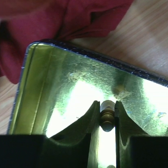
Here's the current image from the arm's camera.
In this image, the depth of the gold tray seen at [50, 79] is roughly 20.2 cm.
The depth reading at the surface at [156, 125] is 18.7 cm.
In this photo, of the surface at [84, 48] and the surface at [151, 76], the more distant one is the surface at [84, 48].
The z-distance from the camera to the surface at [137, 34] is 17.9 cm.
